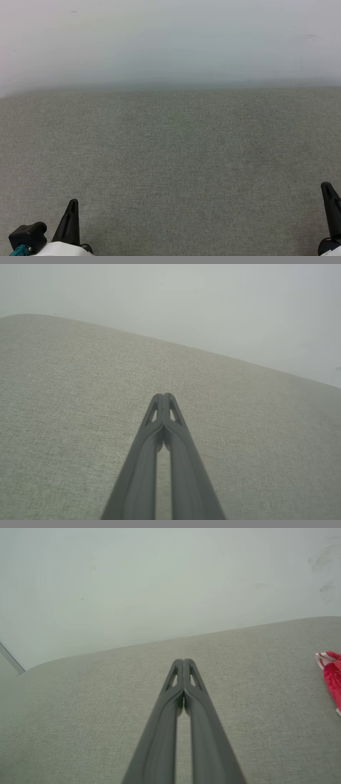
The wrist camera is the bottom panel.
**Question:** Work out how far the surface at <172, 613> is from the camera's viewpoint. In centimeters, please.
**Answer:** 66.6 cm.

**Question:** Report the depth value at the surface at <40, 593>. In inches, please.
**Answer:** 28.8 in.

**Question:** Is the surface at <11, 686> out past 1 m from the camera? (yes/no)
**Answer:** No.

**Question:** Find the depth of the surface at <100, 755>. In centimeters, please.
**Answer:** 26.4 cm.

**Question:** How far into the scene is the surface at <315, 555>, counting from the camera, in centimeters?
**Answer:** 47.5 cm.

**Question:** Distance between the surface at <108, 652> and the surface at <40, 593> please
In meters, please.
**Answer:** 0.428 m.

